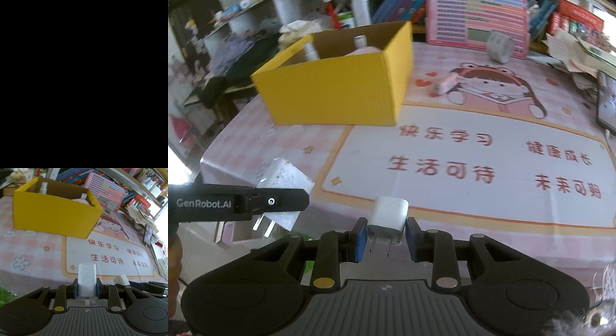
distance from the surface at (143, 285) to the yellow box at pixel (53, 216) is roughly 27.4 centimeters
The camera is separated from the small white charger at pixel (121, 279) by 19.0 centimeters.
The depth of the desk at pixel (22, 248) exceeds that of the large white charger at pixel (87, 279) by 8.6 centimeters.
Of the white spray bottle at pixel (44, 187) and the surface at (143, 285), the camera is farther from the white spray bottle at pixel (44, 187).
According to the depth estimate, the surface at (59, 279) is 20.5 centimeters from the camera.
